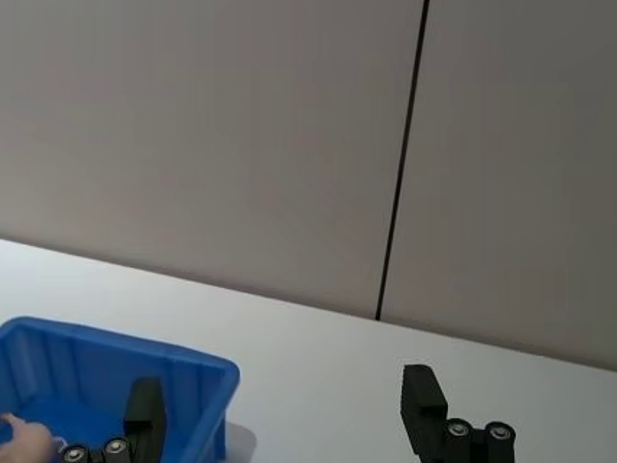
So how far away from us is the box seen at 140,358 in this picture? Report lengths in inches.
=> 14.8 in
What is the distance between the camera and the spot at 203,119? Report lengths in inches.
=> 19.8 in
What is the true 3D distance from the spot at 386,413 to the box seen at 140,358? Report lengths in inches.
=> 7.5 in
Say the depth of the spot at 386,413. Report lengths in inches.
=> 17.2 in
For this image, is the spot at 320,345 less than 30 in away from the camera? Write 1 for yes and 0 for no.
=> 1
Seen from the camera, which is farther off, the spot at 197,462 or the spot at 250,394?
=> the spot at 250,394
